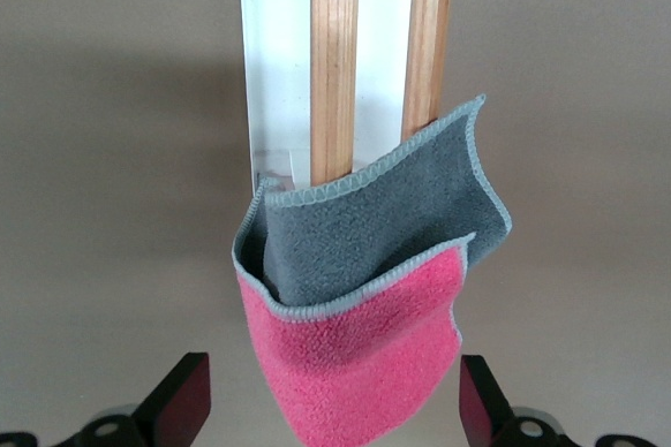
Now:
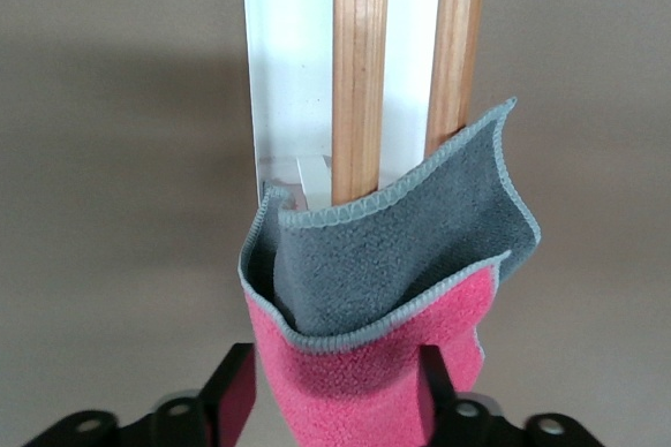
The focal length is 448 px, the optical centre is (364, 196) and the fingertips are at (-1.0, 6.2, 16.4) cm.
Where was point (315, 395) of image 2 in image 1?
[295, 361]
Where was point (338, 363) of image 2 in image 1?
[315, 330]
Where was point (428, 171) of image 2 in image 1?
[398, 158]
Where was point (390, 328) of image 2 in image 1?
[362, 300]
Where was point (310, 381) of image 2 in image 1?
[290, 348]
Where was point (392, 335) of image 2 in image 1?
[364, 306]
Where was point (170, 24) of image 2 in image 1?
[172, 25]
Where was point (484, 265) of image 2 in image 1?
[451, 246]
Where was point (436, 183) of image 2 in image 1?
[406, 170]
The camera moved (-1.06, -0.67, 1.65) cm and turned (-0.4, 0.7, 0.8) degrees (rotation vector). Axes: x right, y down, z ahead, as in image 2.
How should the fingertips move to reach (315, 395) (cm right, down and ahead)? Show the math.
In image 1: (295, 361)
Lens distortion: small
Without the rotation = (295, 361) rotated by (0.4, -0.7, -0.8) degrees = (292, 359)
Shift in y = 359 - 395 = -36 px
Pixels from centre = 359 - 196 = 163 px
Depth = (focal length * move down - pixels from centre * move ahead) / shift = (448 * (-0.67) - 163 * 1.65) / (-36) = (-300.16 - 268.95) / (-36) = -569.11 / (-36) = 15.8 cm
Right of the camera = (x - centre x) * depth / focal length = (315 - 364) * 15.8 / 448 = -1.7 cm
Down from the camera = (y - centre y) * depth / focal length = (395 - 196) * 15.8 / 448 = 7.0 cm
From the fingertips = (right, down, depth) - fingertips = (-1.7, 7.0, 15.8) - (-1.0, 6.2, 16.4) = (-0.7, 0.8, -0.6) cm
Would closing now pinch that exact spot? yes
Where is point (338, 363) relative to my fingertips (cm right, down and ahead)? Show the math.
In image 1: (315, 330)
Lens distortion: small
Without the rotation = (315, 330) rotated by (0.4, -0.7, -0.8) degrees = (311, 327)
Shift in y = 327 - 363 = -36 px
Pixels from centre = 327 - 196 = 131 px
Depth = (focal length * move down - pixels from centre * move ahead) / shift = (448 * (-0.67) - 131 * 1.65) / (-36) = (-300.16 - 216.15) / (-36) = -516.31 / (-36) = 14.3 cm
Right of the camera = (x - centre x) * depth / focal length = (338 - 364) * 14.3 / 448 = -0.8 cm
Down from the camera = (y - centre y) * depth / focal length = (363 - 196) * 14.3 / 448 = 5.3 cm
From the fingertips = (right, down, depth) - fingertips = (-0.8, 5.3, 14.3) - (-1.0, 6.2, 16.4) = (0.2, -0.9, -2.1) cm
Would closing now pinch that exact spot? maybe
